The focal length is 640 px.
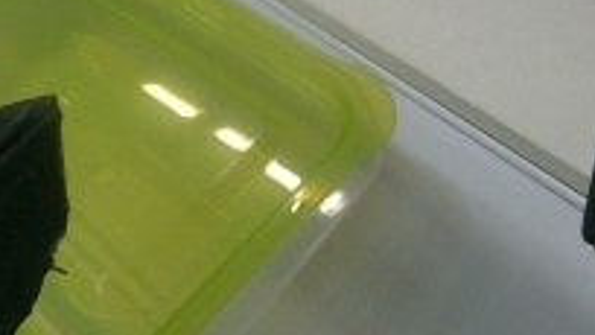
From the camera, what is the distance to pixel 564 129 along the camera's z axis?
0.677ft

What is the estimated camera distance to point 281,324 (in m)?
0.187

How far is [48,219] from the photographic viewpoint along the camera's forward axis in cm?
8.4

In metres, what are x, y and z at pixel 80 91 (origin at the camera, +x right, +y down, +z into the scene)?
(-0.081, -0.028, 0.232)

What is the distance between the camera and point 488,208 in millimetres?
208

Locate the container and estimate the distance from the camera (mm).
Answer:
(94,132), 222 mm

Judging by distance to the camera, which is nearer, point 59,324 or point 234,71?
point 59,324

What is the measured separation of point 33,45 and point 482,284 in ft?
0.609

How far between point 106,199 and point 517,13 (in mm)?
162

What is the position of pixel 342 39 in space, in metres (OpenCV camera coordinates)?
(0.017, -0.049, 0.239)

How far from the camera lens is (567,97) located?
0.213 m

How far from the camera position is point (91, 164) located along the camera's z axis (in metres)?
0.215

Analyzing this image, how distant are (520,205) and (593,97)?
1.74 inches

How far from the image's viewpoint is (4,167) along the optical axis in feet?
0.240

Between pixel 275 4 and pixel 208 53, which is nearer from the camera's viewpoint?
pixel 208 53

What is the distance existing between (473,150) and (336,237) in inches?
2.27

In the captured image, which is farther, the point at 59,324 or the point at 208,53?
the point at 208,53

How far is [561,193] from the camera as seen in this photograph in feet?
0.685
